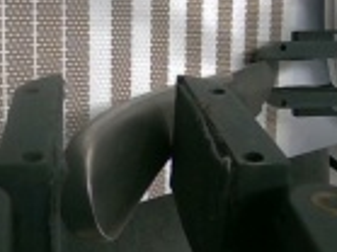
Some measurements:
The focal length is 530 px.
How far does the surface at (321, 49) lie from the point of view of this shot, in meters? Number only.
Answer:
0.266
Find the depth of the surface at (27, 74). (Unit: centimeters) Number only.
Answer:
17.8
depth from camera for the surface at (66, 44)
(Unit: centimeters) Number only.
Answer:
18.9
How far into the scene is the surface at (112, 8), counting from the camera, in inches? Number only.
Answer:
8.0
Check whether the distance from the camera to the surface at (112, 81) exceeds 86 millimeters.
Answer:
yes
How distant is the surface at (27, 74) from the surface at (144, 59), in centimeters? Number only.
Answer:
5.9
